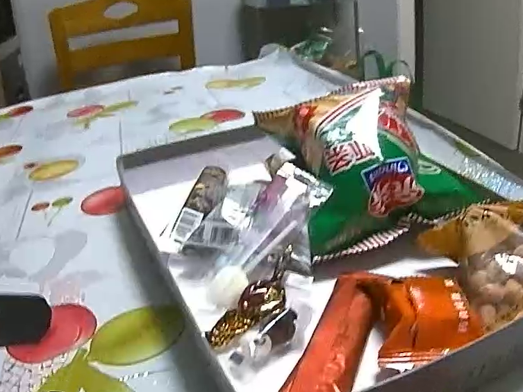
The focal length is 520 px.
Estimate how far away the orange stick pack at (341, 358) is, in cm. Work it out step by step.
Real span ≈ 2.6 cm
Edges: (309, 342), (359, 368)
Span in pixels = √((359 - 309)² + (368 - 342)²) = 56 px
Distance = focal length × real span / span in pixels = 520 × 2.6 / 56 = 24.1 cm
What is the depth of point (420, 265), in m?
0.290
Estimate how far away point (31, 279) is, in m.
0.331
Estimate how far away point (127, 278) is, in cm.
31.8
